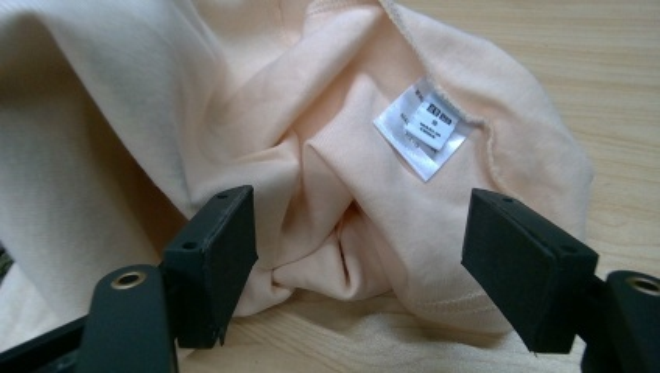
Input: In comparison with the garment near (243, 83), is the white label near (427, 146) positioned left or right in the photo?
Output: Right
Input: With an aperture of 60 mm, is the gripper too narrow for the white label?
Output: No
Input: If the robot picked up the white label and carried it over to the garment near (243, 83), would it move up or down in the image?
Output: Up
